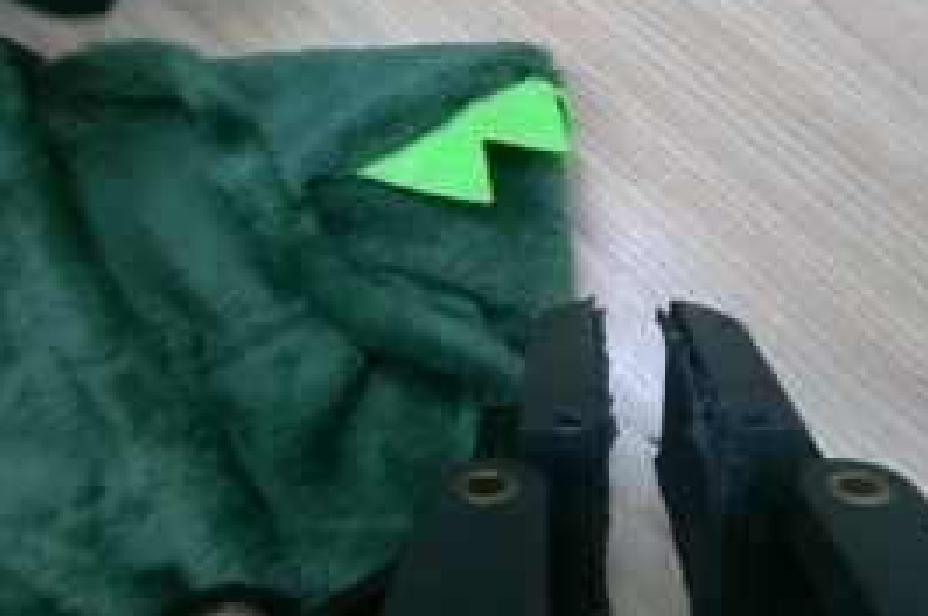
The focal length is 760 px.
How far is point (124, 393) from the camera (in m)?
0.106
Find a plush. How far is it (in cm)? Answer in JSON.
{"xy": [176, 334], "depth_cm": 12.1}
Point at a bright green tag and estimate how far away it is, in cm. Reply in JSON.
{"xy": [520, 117], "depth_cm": 14.1}
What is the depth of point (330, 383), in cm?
11.3
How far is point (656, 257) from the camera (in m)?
0.144
